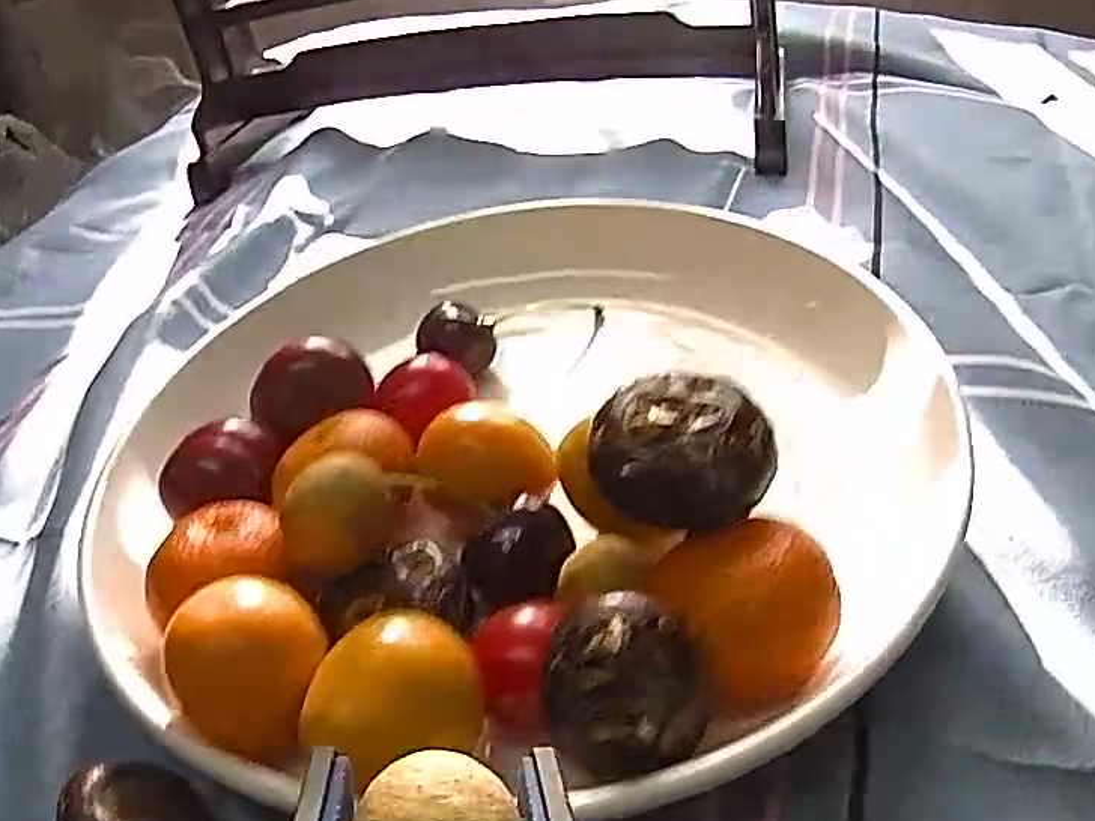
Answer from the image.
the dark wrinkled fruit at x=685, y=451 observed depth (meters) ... 0.19
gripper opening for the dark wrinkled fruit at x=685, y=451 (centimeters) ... 4
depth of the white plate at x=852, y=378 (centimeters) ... 26
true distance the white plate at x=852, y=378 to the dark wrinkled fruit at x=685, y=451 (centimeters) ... 11
